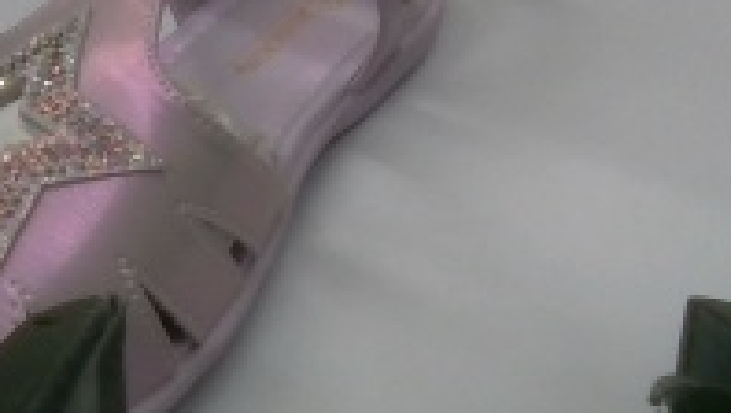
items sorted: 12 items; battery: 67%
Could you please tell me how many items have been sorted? 12 items
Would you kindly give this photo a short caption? Pink shoe with a glittery star
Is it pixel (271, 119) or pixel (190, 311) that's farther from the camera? pixel (271, 119)
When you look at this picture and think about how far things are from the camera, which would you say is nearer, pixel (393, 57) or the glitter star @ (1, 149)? the glitter star @ (1, 149)
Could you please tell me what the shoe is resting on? A plain whitish surface
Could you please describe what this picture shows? A shiny pink shoe with cut-outs and a glittery star decoration rests on a plain whitish surface, with dark gripper tips visible at the lower corners.
